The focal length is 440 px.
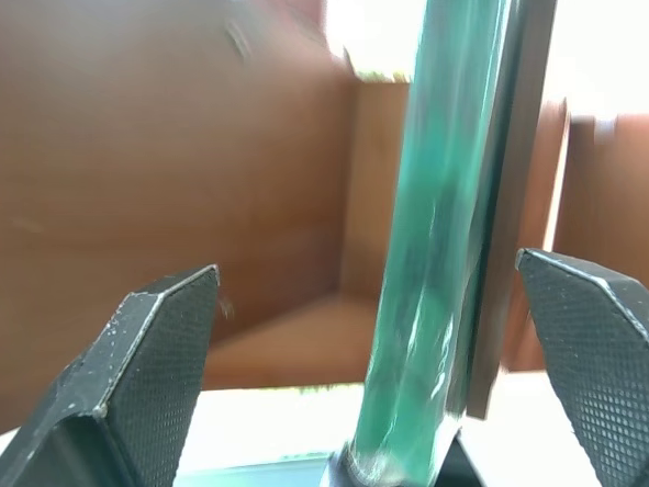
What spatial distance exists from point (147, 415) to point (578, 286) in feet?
0.26

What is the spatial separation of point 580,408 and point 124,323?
0.09m

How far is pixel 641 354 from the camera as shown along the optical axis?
65 millimetres

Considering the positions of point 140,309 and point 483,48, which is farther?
point 483,48

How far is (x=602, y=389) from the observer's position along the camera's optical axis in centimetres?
7.5

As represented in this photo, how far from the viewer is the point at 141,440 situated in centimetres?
6.6

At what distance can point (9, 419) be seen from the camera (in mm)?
146

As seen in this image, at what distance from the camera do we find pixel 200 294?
0.09 m

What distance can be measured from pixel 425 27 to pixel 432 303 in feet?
0.22

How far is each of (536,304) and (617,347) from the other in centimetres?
2.4

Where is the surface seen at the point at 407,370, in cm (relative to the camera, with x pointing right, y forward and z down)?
(2.1, 10.9, 3.2)

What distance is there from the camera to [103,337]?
0.225ft

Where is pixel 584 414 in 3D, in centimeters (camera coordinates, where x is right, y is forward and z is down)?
(5.0, 8.0, 3.3)

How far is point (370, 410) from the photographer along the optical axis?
0.11 metres

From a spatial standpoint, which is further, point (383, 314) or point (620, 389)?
point (383, 314)

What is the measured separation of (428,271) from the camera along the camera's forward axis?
106 millimetres

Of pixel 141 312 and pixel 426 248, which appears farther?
pixel 426 248

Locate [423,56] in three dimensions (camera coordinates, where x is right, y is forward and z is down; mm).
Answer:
(23, 102, -44)

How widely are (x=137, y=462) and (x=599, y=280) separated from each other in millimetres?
82

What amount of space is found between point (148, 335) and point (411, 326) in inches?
2.51

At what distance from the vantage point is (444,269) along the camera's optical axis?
10.6 centimetres
